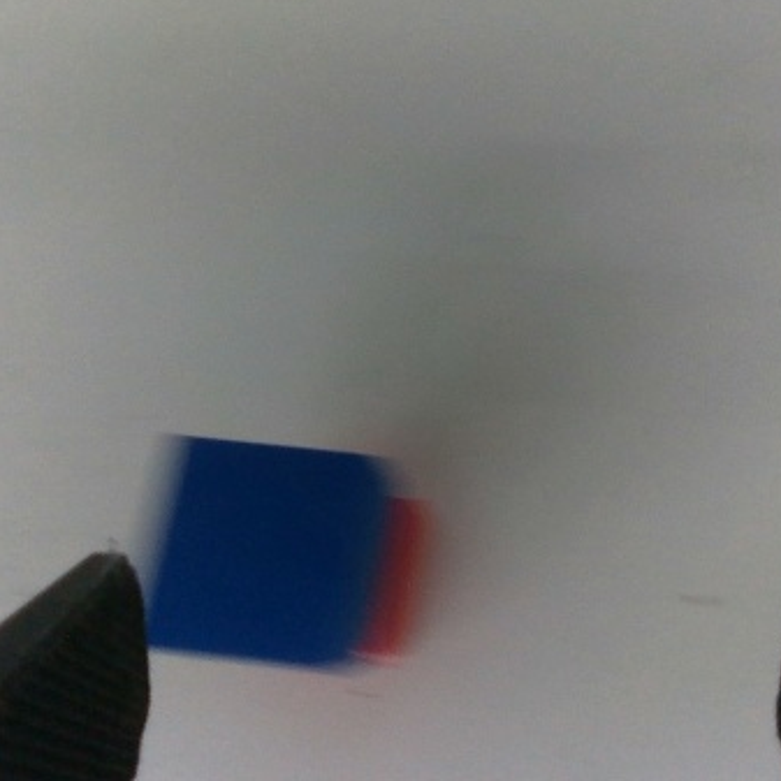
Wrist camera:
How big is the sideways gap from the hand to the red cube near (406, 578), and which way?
The left/right displacement of the red cube near (406, 578) relative to the tool tip is 0.007 m to the left.
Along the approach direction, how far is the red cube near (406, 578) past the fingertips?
The forward offset of the red cube near (406, 578) from the gripper's fingertips along the gripper's pointing direction is 0.229 m.
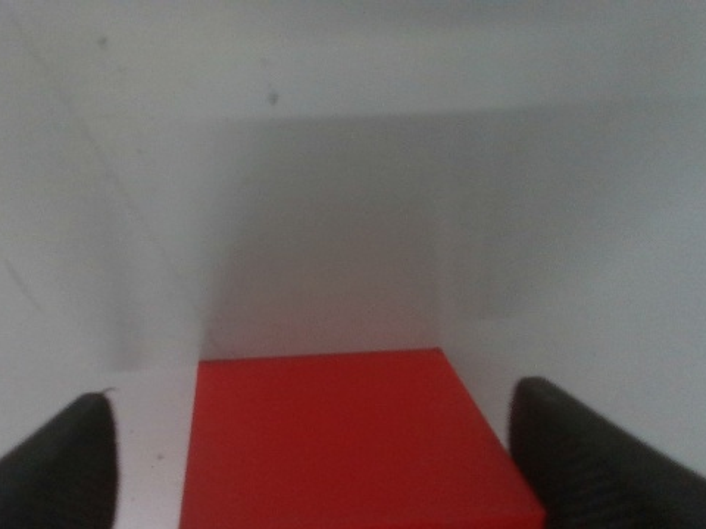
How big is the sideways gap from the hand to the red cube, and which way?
The left/right displacement of the red cube relative to the tool tip is 0.006 m to the right.
